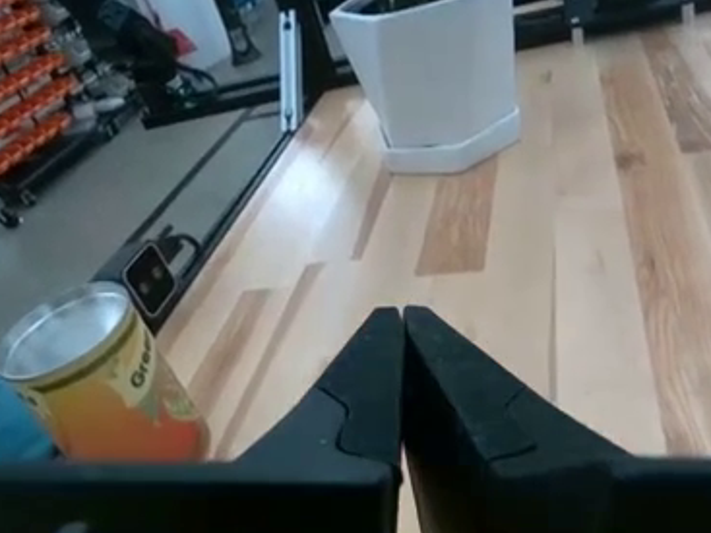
Move the end effector until it points at the orange-labelled can — how far in each direction, sideways and vertical? left by 12.6 cm, then down by 9.6 cm
how far in front of the tool tip is the orange-labelled can, along the approach 14.3 cm
